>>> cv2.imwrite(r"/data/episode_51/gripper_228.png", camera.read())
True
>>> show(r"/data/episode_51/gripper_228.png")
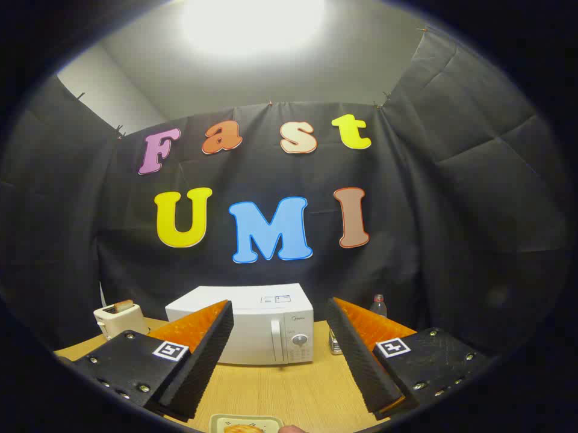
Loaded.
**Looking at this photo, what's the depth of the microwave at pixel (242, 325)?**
approx. 40.4 centimeters

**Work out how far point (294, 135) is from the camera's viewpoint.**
approx. 91.2 centimeters

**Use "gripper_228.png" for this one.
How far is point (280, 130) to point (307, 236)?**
approx. 61.4 centimeters

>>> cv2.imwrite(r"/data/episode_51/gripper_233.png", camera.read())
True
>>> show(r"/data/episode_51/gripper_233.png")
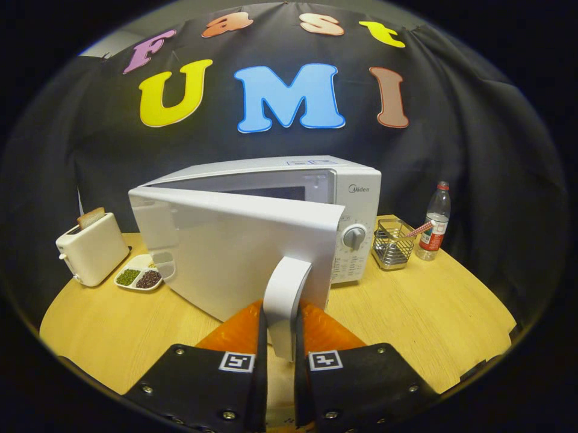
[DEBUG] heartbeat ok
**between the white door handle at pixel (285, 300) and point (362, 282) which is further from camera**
point (362, 282)

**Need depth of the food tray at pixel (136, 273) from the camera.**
approx. 37.6 centimeters

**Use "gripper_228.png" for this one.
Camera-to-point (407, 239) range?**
approx. 76.7 centimeters

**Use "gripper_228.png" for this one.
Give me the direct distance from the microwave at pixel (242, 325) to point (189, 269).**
approx. 50.3 centimeters

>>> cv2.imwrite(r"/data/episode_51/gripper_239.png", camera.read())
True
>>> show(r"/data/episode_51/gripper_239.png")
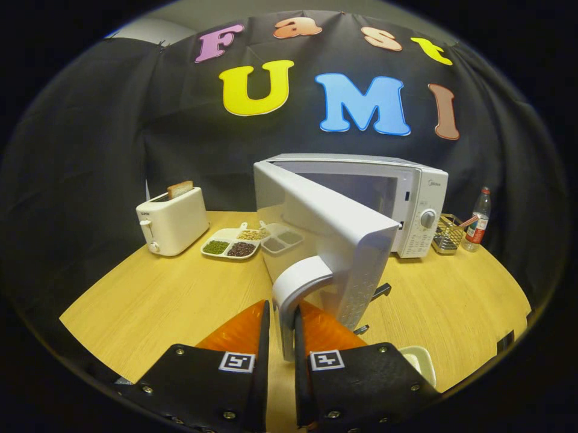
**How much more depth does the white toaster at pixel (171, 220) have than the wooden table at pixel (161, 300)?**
approx. 14.5 centimeters

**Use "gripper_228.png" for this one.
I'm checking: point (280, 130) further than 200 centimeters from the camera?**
no

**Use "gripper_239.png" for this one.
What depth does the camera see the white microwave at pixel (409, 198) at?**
approx. 37.0 centimeters

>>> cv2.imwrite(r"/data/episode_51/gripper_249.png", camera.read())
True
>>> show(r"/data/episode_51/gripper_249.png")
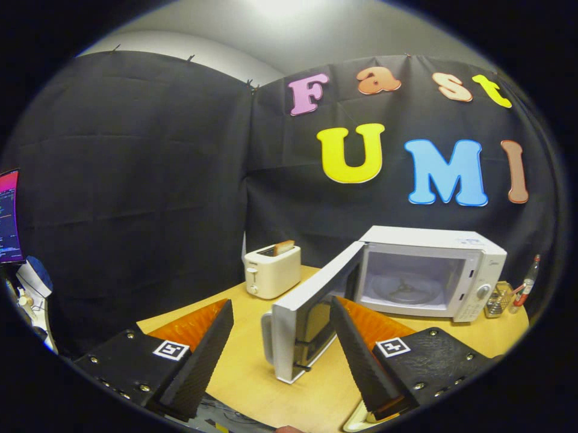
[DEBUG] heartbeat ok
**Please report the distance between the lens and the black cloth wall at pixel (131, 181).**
approx. 59.6 centimeters

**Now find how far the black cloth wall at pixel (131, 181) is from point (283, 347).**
approx. 82.6 centimeters

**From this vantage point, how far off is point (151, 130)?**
approx. 62.0 centimeters

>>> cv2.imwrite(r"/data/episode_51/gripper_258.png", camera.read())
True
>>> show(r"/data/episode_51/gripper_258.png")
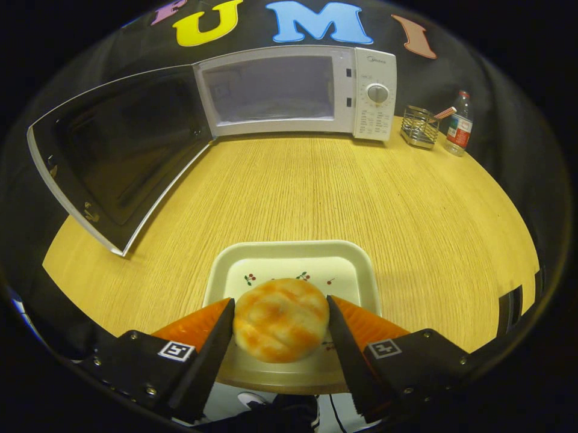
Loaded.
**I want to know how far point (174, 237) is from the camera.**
approx. 23.5 centimeters

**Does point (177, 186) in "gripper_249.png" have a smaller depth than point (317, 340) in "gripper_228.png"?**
no

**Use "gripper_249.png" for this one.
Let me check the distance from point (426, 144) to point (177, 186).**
approx. 108.0 centimeters

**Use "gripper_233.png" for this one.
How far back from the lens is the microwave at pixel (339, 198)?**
approx. 27.1 centimeters

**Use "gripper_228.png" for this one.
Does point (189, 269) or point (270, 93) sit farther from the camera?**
point (270, 93)

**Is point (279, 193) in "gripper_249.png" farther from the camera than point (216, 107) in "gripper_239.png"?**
yes

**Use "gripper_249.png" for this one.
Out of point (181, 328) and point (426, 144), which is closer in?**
point (181, 328)

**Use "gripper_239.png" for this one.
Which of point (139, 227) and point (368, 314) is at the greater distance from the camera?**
point (139, 227)

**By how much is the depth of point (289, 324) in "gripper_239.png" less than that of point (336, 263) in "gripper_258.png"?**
7.9 centimeters

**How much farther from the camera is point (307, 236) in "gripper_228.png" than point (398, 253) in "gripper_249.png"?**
41.0 centimeters

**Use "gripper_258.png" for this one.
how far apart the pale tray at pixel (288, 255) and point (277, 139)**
approx. 31.9 centimeters

